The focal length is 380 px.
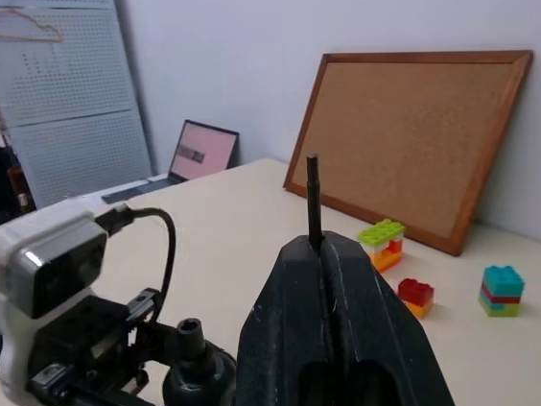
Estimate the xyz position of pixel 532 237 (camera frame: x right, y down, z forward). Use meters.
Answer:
(0.393, 0.052, 0.553)

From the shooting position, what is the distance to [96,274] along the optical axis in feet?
0.68

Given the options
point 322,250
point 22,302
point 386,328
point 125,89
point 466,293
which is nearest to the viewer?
point 386,328

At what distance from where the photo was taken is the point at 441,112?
1.809 feet

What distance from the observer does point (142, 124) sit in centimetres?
150.4

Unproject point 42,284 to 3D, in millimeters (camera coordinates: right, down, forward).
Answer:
(-106, 38, 175)

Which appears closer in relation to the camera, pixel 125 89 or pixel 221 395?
pixel 221 395

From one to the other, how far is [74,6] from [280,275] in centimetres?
147.9

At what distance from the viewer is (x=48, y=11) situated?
1200 mm

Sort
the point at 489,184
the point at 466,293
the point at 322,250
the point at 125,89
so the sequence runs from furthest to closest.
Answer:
the point at 125,89, the point at 489,184, the point at 466,293, the point at 322,250

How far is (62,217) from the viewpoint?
0.19 meters

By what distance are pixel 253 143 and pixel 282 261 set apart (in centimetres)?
94.3

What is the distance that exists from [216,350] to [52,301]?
0.09 meters

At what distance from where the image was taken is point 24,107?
1247 millimetres

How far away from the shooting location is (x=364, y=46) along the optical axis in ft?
2.28

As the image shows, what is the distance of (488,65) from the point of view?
1.695ft

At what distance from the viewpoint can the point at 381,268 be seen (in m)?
0.49

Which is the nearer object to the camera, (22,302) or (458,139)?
(22,302)

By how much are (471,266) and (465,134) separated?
18.3 centimetres

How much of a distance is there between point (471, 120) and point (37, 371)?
1.822 feet

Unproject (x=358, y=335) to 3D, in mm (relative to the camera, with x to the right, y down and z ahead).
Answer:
(14, 22, 61)

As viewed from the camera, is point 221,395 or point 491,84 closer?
point 221,395

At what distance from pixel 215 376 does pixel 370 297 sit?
0.557 ft
